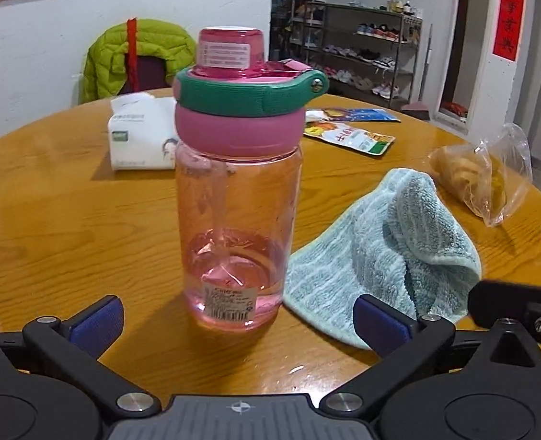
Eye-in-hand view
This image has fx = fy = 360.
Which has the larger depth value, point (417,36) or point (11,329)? point (417,36)
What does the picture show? A robot gripper's view of a wooden table holding a pink bottle, a pale blue cloth, a white packet and a crumpled clear plastic bag, with a shoe rack and a green jacket behind.
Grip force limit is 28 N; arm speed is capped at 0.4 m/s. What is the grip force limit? 28 N
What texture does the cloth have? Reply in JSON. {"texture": "fuzzy"}
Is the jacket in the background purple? No, it's lime green.
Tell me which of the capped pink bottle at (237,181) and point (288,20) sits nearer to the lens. capped pink bottle at (237,181)
